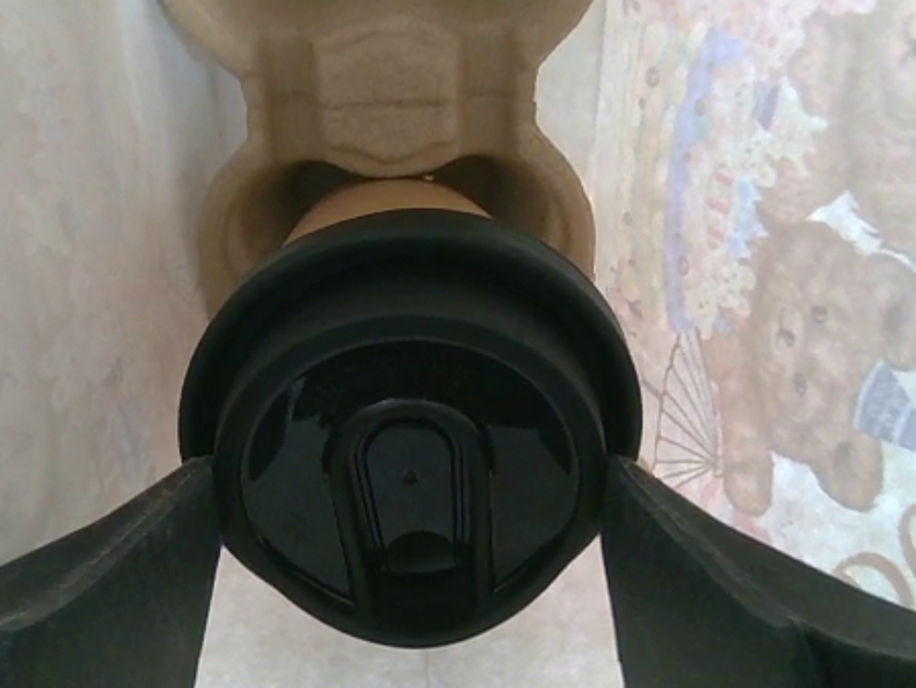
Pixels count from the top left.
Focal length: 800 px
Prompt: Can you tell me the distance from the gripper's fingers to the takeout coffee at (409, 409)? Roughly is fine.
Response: ~19 mm

